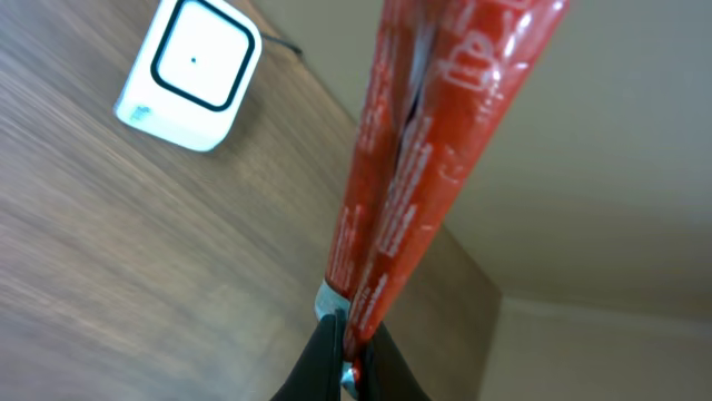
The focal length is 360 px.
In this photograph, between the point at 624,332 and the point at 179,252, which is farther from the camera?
the point at 624,332

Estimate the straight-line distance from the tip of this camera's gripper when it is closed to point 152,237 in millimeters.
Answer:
316

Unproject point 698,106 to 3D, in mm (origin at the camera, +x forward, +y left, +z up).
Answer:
(312, -301, 81)

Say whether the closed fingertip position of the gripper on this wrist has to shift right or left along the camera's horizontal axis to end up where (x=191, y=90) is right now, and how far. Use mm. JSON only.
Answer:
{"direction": "left", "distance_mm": 141}

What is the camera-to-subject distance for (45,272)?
0.955 feet

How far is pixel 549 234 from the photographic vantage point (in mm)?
554

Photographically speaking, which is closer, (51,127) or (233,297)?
(51,127)

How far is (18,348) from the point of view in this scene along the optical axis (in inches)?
10.93

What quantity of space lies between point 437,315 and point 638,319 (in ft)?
1.146

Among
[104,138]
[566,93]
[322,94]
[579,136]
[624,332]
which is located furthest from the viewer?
[624,332]

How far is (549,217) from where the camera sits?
523 mm

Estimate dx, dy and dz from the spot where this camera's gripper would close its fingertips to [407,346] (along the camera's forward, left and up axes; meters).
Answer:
(0.480, -0.089, -0.200)

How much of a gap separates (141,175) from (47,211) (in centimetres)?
7.7

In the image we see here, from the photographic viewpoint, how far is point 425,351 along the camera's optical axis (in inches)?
23.78

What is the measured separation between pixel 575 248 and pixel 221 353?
0.520 meters

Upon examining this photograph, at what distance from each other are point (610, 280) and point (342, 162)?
47.1 cm

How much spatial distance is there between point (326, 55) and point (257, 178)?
181mm

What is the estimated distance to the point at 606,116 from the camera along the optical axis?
356 millimetres

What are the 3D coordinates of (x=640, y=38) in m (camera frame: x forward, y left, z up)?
(0.289, -0.233, 0.130)

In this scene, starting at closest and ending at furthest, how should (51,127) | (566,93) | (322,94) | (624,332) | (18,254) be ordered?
(18,254) → (51,127) → (566,93) → (322,94) → (624,332)

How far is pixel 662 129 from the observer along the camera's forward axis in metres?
0.342

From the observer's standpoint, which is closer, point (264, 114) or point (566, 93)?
point (566, 93)

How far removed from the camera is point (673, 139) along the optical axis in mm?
346

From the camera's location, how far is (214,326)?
37.7cm

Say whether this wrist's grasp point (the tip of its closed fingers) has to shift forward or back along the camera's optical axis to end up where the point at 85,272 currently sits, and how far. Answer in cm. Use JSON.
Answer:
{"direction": "forward", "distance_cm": 21.3}

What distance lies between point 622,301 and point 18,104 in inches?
32.93

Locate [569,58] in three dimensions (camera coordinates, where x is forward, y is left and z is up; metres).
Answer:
(0.328, -0.199, 0.130)
